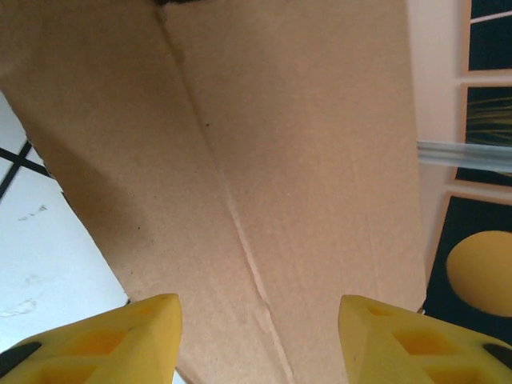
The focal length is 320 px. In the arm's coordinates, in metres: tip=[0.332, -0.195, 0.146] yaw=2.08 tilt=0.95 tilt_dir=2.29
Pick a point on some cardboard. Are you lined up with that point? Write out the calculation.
Cardboard: pixel (226, 142)
Where the gripper would land, going straight down: (55, 213)
Gap right in the image ≈ 0.040 m
Gap up in the image ≈ 0.042 m
Image right, in the arm's axes = (cos(yaw), sin(yaw)) = (cos(2.08), sin(2.08)) = (-0.487, 0.873)
Image up, in the arm's axes = (-sin(yaw), cos(yaw)) = (-0.873, -0.487)
Move = gap right × image right + gap up × image up = 0.040 × (-0.487, 0.873) + 0.042 × (-0.873, -0.487) = (-0.056, 0.014) m
Goal = tip + move = (0.332, -0.195) + (-0.056, 0.014) = (0.276, -0.181) m
Length of the move = √((-0.056)² + 0.014²) = 0.058 m
Lined up (within 0.02 m)? 0.058 ≥ 0.02, so no
